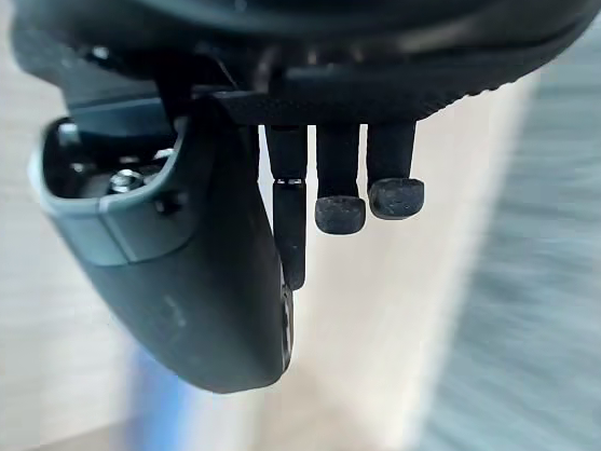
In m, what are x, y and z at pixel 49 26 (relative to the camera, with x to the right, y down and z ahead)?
(-0.031, -0.025, 0.042)

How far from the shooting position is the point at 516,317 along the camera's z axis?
558mm

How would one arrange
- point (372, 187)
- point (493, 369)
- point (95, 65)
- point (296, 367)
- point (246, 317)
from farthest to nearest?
1. point (296, 367)
2. point (493, 369)
3. point (372, 187)
4. point (246, 317)
5. point (95, 65)

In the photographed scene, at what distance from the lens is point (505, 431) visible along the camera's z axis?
1.871 feet

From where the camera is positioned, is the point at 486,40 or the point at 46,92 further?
the point at 46,92

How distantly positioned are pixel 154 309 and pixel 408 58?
57mm

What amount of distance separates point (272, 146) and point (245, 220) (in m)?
0.08

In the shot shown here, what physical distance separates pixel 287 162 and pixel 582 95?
0.60 m

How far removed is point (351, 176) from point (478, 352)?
2.069 ft

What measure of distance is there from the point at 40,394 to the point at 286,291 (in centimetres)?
68.6

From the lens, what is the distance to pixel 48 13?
41 mm

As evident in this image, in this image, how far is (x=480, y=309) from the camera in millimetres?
606

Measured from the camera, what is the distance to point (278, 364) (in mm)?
89

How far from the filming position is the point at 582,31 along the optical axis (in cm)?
5.4

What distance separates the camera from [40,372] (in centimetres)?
56.4

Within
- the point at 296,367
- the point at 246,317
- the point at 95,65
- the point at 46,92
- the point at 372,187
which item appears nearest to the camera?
the point at 95,65

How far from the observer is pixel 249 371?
0.262 feet

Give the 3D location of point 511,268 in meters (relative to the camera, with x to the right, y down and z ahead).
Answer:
(0.381, 0.076, 0.565)

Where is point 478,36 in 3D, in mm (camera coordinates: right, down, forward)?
(26, -28, 46)

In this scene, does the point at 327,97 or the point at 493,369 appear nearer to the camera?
the point at 327,97

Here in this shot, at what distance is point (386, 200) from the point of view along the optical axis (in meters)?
0.12

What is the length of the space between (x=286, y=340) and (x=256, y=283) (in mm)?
39

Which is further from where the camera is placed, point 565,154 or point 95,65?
point 565,154
